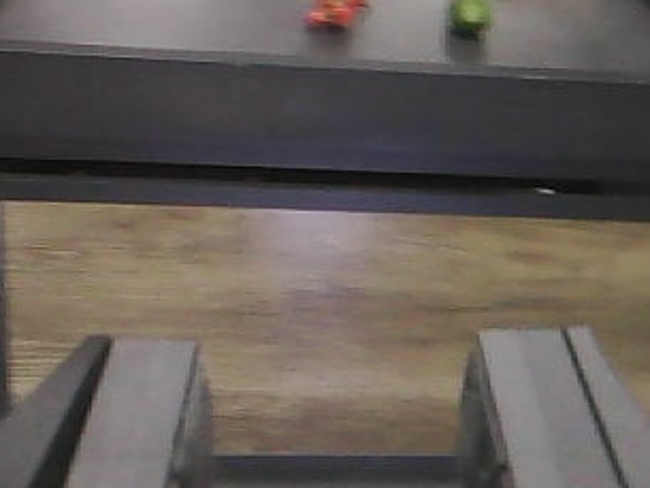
### If you measured straight from the spot at (62, 329) to the spot at (288, 452) with a ruler, what would you get, in centimeters? Roughly is fine. Say it as you would aloud.
thirty-five centimetres

### Is the spot at (382, 397) less than 59 centimetres from the camera?
no

### Quick one: depth of the spot at (62, 329), in centimeters? Roughly is fine. Say it as you would aloud.
one hundred twenty-five centimetres

### depth check: the spot at (433, 269) beyond the spot at (482, 476)?
yes

### What's the depth of the spot at (143, 318) in this frame, in centimeters? Roughly is fine. Say it as you would aloud.
one hundred twenty-six centimetres

### What distance separates the spot at (288, 452) from the camera, in centimeters? Roughly is fine. Say it as you would aloud.
one hundred forty-one centimetres

### How far off is the spot at (5, 342) from whoever took this picture, in centimeters? Roughly is fine. Say it as you would aloud.
one hundred twenty-four centimetres

